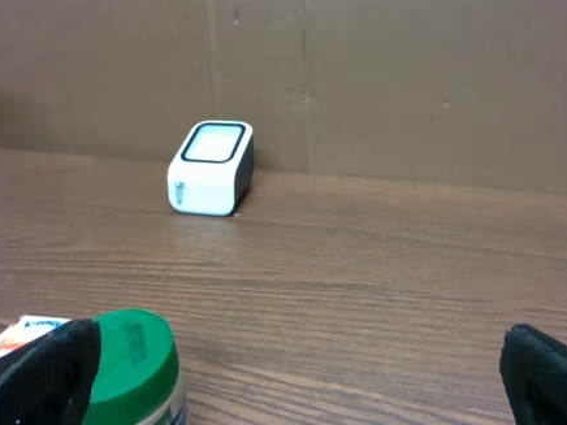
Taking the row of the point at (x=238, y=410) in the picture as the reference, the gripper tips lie above it.
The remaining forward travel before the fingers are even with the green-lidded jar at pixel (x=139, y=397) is 0.075 m.
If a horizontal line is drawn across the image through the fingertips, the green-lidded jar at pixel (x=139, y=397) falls below it.
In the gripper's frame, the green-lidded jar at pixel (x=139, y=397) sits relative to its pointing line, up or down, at 0.111 m down.
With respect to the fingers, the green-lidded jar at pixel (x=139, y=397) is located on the left.
